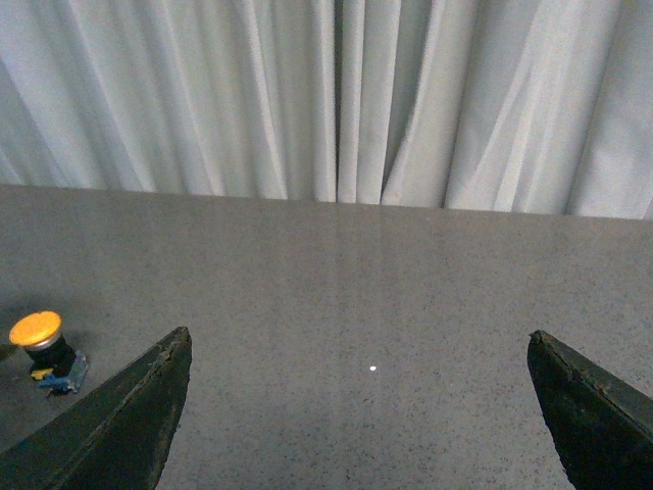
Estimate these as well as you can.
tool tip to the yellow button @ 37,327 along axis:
7 inches
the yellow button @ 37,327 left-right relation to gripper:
left
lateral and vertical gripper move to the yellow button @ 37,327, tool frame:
left by 10 inches, down by 6 inches
